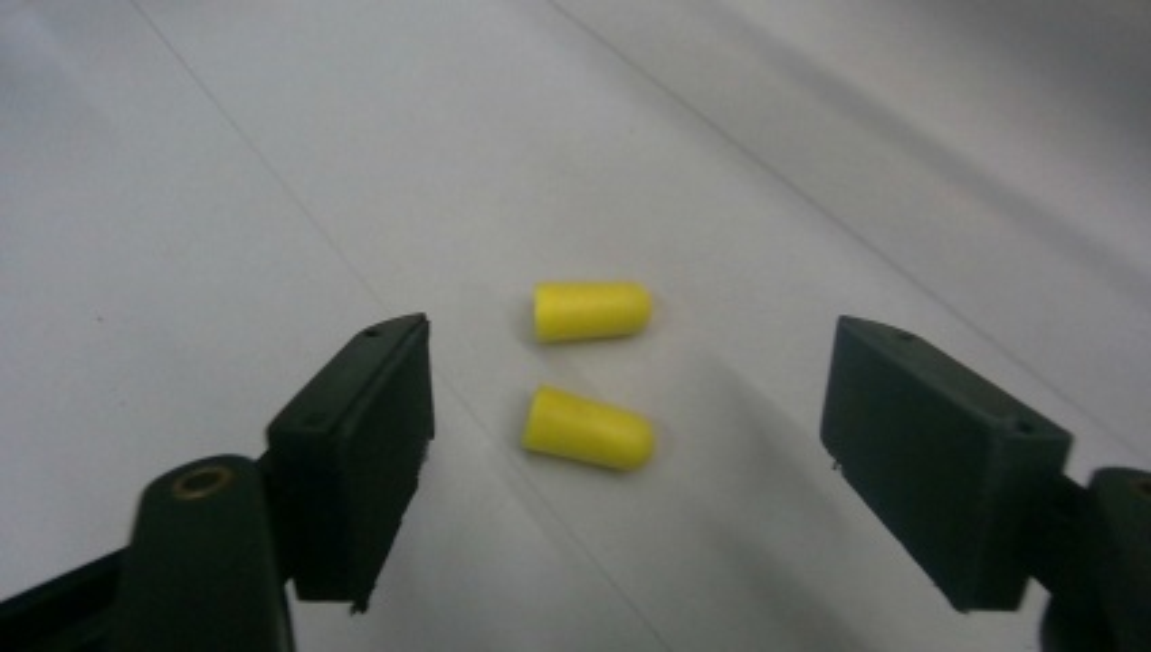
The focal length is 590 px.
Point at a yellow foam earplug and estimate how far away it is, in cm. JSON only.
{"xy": [585, 430], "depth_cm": 11.0}
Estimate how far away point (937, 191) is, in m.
0.142
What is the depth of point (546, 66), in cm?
16.3
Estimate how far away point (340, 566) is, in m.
0.066
